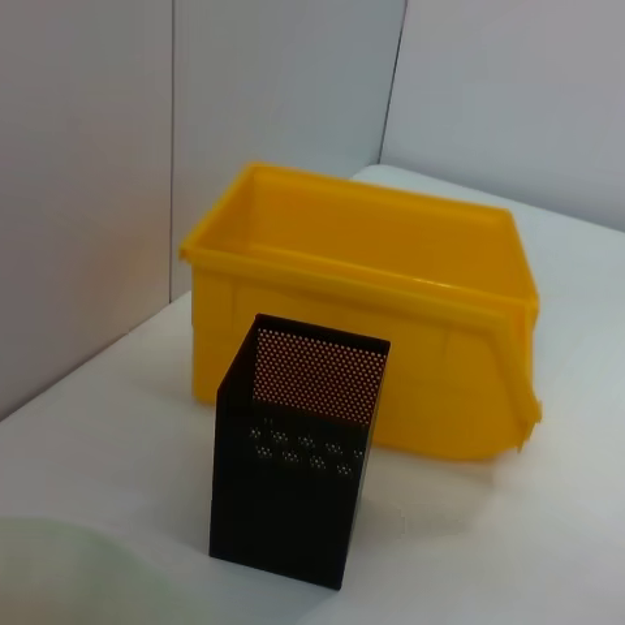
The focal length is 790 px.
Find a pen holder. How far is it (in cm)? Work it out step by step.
Position in the image: (296, 469)
Edge pixels: (263, 569), (312, 324)
Size in the image = √((312 - 263)² + (569 - 324)²) = 250 px
Physical size ≈ 13.0 cm
Depth = focal length × physical size / size in the image = 790 × 13.0 / 250 = 41.1 cm
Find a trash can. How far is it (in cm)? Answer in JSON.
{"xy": [374, 326], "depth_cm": 45.2}
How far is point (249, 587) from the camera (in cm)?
40.9
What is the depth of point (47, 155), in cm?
45.3
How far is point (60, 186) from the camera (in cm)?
47.1
